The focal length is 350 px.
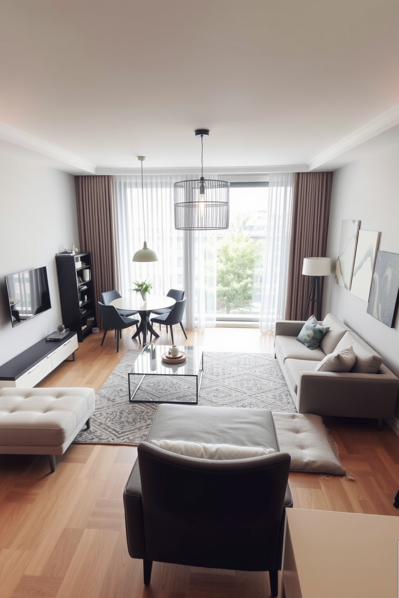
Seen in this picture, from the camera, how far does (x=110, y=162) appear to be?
16.3 feet

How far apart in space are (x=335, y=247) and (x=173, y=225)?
8.55 ft

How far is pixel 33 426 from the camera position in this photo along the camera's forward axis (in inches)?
99.4

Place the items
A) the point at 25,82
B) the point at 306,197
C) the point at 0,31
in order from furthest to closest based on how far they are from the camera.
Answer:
the point at 306,197 → the point at 25,82 → the point at 0,31

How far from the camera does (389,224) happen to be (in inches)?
132

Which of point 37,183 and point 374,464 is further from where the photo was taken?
point 37,183

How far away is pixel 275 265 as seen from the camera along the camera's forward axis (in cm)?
574

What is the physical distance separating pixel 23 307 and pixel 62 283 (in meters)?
1.15

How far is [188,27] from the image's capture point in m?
1.58

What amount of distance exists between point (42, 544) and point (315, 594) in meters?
1.71

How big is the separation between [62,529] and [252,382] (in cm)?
247

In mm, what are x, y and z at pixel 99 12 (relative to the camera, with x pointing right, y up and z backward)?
(-421, 1214, -1464)

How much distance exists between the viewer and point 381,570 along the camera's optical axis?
1.13m

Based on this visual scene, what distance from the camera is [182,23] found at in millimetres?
1545

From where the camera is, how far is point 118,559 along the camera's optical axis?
1.97 m

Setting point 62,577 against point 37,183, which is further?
point 37,183

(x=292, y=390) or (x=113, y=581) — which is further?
(x=292, y=390)

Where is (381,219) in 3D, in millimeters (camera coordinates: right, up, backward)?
(1852, 814, -3529)

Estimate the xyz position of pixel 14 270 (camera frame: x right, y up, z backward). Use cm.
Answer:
(-211, 32, -394)

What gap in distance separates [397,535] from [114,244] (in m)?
5.37

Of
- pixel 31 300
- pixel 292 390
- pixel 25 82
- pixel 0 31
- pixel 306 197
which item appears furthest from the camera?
pixel 306 197

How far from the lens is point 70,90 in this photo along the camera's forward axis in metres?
2.31

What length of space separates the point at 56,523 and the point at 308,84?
3.23 metres
